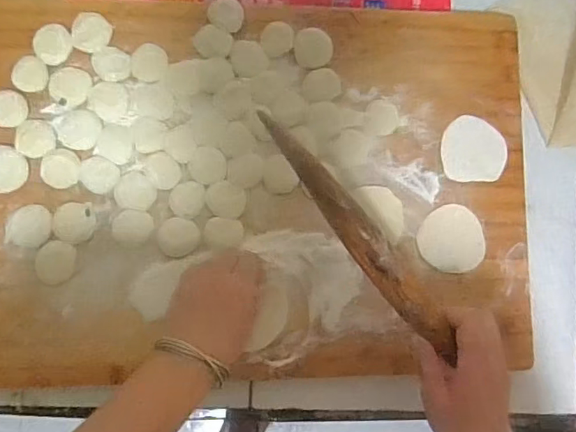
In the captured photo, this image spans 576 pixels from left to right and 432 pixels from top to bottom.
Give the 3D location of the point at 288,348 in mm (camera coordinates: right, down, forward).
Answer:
(1, 128, 492)

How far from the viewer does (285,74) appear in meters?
0.507

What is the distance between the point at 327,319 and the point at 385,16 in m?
0.315

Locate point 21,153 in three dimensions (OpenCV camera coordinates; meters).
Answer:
(-0.248, -0.058, 0.475)

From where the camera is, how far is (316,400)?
0.527m

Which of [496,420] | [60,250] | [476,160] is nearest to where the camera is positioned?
[496,420]

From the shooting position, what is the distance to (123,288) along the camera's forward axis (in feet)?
1.570

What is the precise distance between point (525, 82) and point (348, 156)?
240mm

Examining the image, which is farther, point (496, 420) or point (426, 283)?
point (426, 283)

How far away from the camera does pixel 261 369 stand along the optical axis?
1.606ft

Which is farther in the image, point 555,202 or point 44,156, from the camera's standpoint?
point 555,202

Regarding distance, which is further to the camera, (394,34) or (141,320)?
(394,34)

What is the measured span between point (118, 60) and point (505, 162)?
401 mm

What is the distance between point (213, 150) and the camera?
492 mm

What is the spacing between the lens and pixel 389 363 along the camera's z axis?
501mm

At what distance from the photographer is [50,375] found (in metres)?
0.472

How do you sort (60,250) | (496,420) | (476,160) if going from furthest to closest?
(476,160)
(60,250)
(496,420)

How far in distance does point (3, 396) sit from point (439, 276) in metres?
0.432

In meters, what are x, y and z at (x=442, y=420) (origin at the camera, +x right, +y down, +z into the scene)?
(0.124, 0.164, 0.411)

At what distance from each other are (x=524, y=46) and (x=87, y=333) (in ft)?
1.826

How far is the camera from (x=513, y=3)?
58.3cm

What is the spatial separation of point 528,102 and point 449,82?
11.3cm

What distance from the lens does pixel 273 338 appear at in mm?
492
